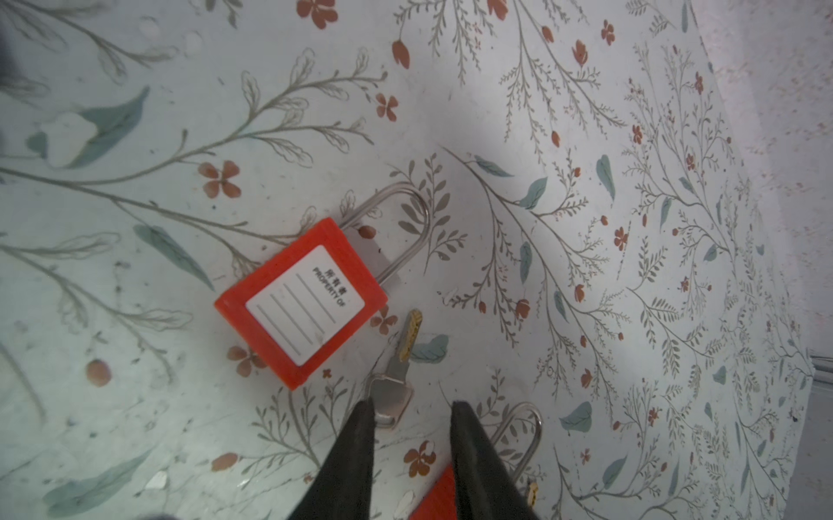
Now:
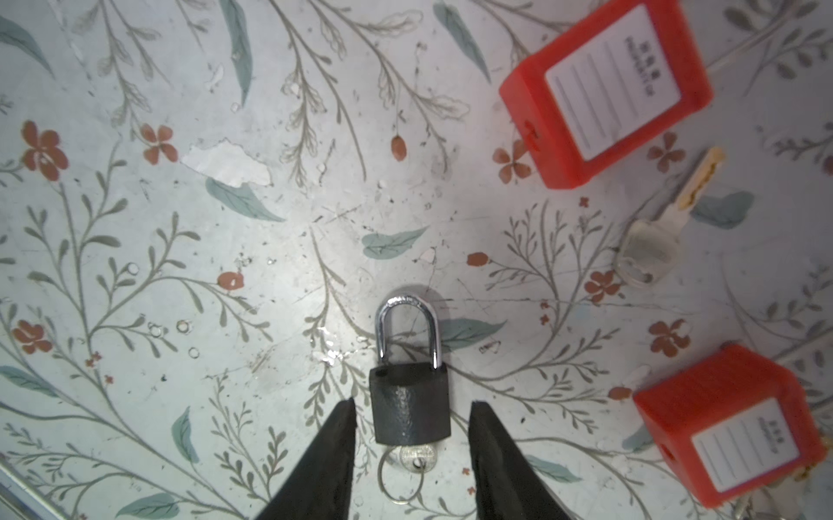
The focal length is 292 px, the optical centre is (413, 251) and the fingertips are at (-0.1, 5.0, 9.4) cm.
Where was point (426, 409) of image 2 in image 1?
out of view
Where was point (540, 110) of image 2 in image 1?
[248, 333]
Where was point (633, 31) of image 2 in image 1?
[318, 264]
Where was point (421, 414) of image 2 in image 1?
out of view
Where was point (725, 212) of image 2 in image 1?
[433, 351]
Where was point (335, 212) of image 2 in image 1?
out of view
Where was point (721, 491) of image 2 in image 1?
out of view
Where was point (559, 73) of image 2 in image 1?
[259, 302]
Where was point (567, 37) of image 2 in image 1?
[263, 270]
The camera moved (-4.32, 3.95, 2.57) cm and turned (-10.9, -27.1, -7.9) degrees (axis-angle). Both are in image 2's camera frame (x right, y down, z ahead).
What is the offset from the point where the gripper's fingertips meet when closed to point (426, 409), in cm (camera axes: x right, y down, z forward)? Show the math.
Same point in image 1: out of view, so can't triangulate
Depth by eye: about 11.5 cm
Right of the camera: about 0.5 cm
Down from the camera: about 5.8 cm
From the fingertips = (right, down, depth) - fingertips = (0.5, 5.8, 11.5) - (-0.1, 5.0, 9.4) = (0.6, 0.8, 2.1) cm
Would closing now pinch that exact spot? maybe
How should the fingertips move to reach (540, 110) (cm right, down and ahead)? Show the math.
Same point in image 1: (248, 333)
Lens distortion: small, but non-square pixels can throw off triangulation
Depth by eye: about 8.8 cm
Right of the camera: about 3.8 cm
Down from the camera: about -4.0 cm
From the fingertips = (right, down, depth) - fingertips = (3.8, -4.0, 8.8) - (-0.1, 5.0, 9.4) = (3.9, -9.0, -0.6) cm
Would closing now pinch that exact spot? no
